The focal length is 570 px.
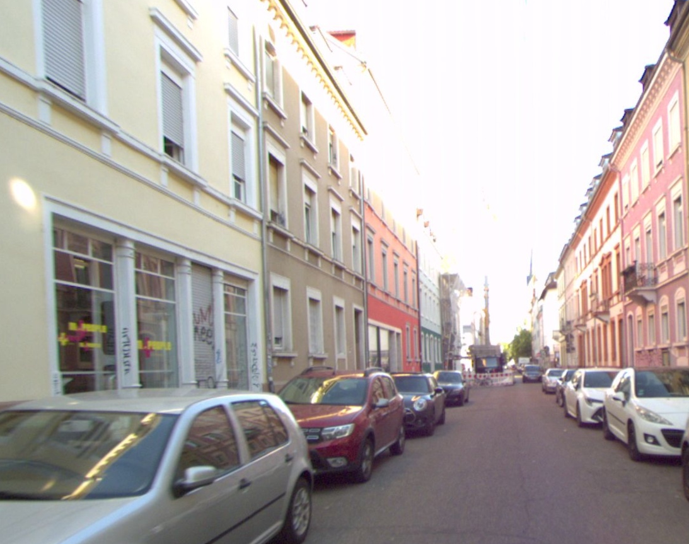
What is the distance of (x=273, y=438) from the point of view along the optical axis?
5224mm

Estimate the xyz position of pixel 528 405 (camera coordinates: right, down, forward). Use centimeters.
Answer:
(708, 508, 2094)

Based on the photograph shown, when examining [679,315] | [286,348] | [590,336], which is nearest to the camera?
[286,348]

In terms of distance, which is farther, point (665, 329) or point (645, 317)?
point (645, 317)

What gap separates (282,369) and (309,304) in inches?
119

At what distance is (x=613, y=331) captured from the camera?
101 ft

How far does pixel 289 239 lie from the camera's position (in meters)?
16.8

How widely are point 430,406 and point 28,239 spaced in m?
7.78

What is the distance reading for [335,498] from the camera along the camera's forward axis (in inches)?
301

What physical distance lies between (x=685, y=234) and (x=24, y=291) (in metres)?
17.5

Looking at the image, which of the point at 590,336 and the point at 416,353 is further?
the point at 590,336

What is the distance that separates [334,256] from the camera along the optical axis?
70.1 feet

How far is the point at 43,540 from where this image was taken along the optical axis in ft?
10.5

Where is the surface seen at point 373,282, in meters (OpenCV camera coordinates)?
(1.49, 0.46, 26.19)

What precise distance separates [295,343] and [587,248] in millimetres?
30989

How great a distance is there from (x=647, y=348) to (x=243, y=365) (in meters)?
16.5

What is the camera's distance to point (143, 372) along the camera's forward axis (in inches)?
465

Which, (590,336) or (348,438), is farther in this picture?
(590,336)

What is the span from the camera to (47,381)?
28.2 feet

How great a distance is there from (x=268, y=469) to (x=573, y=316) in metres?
51.1

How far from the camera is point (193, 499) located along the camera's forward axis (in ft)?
11.8

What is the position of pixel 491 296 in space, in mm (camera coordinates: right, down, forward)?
(15776, 2398, 60219)

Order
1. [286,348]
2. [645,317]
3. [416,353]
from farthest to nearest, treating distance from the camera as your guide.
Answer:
[416,353]
[645,317]
[286,348]
